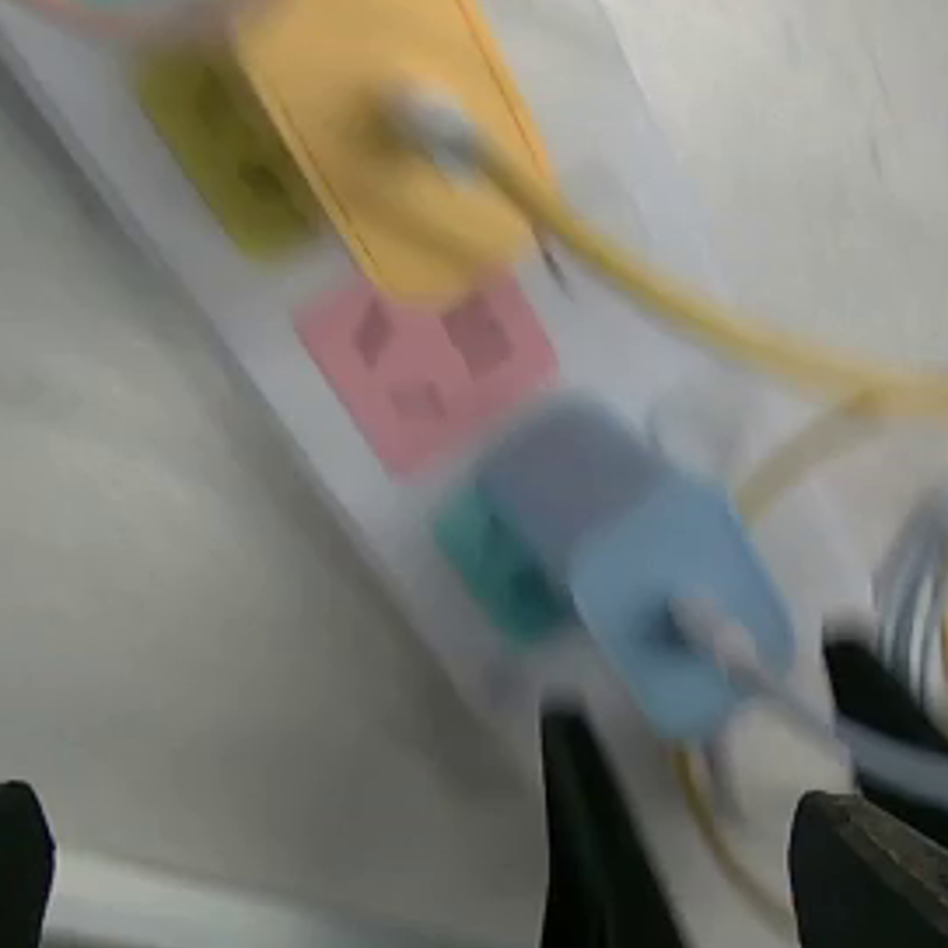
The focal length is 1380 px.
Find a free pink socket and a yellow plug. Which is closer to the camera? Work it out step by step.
Free pink socket: pixel (425, 376), depth ≈ 22.7 cm
Yellow plug: pixel (376, 15), depth ≈ 15.9 cm
Depths: 15.9 < 22.7
Closer: yellow plug
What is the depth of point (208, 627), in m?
0.27
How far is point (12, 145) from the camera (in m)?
0.22
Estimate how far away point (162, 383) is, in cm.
24.1
